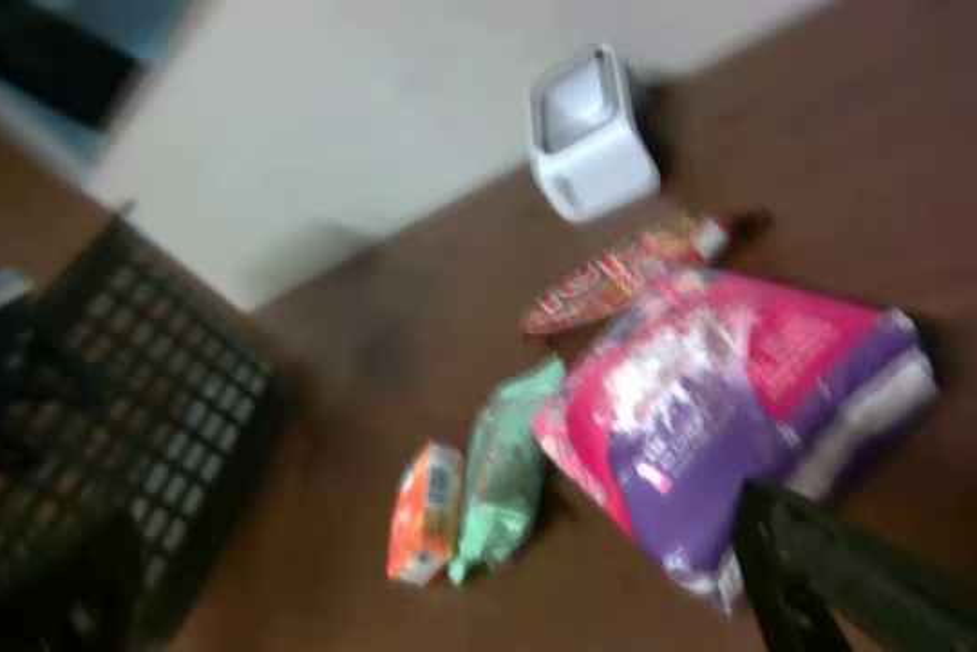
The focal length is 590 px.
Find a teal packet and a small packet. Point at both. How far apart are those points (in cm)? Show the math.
Teal packet: at (507, 459), depth: about 32.5 cm
Small packet: at (422, 535), depth: about 33.8 cm
Gap in the image plane: about 6.7 cm
Depth gap = 33.8 - 32.5 = 1.3 cm
Total distance = sqrt(gap in the image plane^2 + depth gap^2) = sqrt(6.7^2 + 1.3^2) = 6.8 cm
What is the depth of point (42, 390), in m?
0.373
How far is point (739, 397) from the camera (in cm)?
22.6
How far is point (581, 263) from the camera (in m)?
0.469
